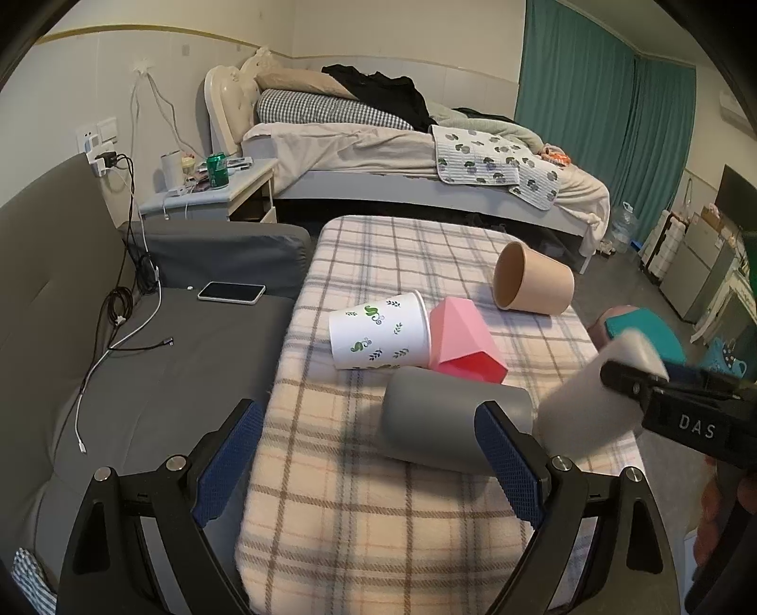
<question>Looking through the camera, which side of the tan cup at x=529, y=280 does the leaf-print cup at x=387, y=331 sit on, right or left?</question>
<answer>left</answer>
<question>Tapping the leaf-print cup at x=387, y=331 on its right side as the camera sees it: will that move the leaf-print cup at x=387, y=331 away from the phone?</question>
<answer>no</answer>
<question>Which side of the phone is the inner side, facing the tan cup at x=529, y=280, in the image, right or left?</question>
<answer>right</answer>
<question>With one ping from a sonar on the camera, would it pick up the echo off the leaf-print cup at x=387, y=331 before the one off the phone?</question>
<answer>yes</answer>
